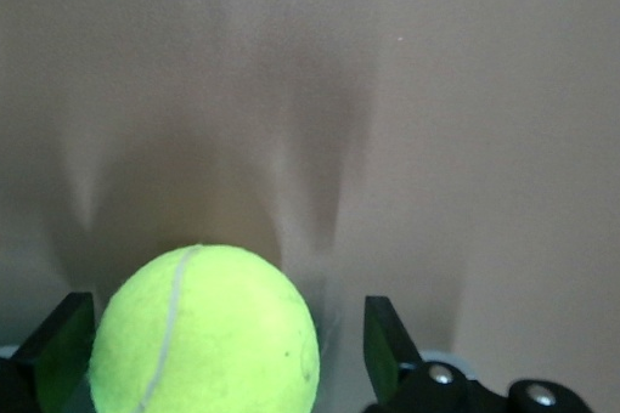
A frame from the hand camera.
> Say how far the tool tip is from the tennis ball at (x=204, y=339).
about 1.3 in
